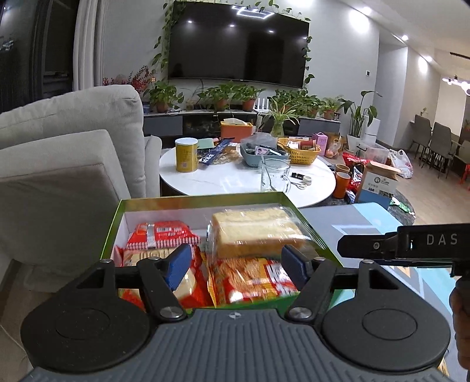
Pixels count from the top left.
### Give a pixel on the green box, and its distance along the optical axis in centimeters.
203,198, 34.1 centimeters

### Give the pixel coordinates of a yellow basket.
300,153

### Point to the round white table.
235,182

